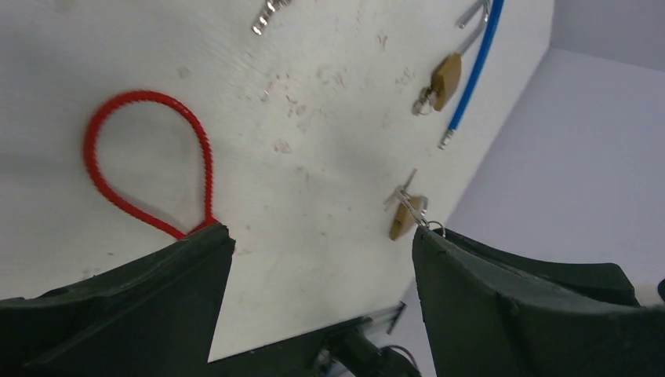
> If the thin metal key located at (259,23) tows the brass padlock located at (435,94) behind it, which way is the pair heading in the image, left or right?
[a] left
[b] right
a
> If the brass padlock located at (435,94) were perfectly sharp in this shot, would any blur on the thin metal key located at (259,23) come from it being in front of the focus or behind the focus?
[a] in front of the focus
[b] behind the focus
a
> Reading across the image the way English is read, which one comes earlier, the thin metal key located at (259,23) or the brass padlock located at (435,94)?
[a] the thin metal key
[b] the brass padlock
a
> If the arm drove the camera straight at either of the brass padlock located at (435,94) or the thin metal key located at (259,23) at the same speed, which would leave more time to stop before impact?
[a] the thin metal key
[b] the brass padlock
b
